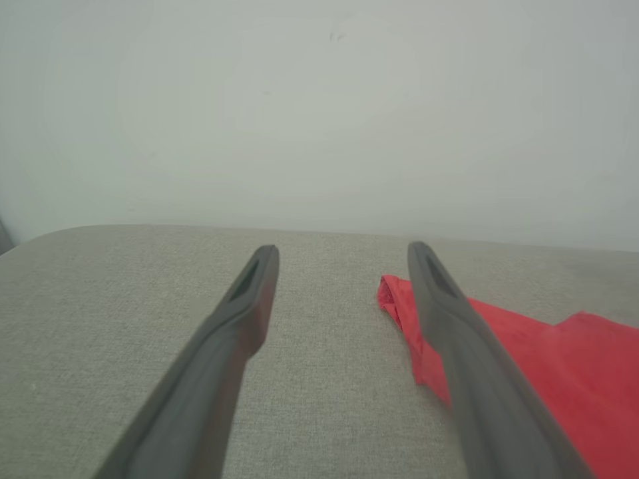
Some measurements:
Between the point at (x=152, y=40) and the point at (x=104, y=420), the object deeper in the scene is the point at (x=152, y=40).
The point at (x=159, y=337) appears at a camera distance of 28.6 centimeters.
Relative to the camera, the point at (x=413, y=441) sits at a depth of 20.9 centimeters.
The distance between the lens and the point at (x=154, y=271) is 37.0 centimeters.
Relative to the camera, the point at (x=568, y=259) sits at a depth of 41.1 centimeters.
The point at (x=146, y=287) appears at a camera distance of 34.6 centimeters.
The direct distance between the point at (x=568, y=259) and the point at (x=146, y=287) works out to 51.6 centimeters.
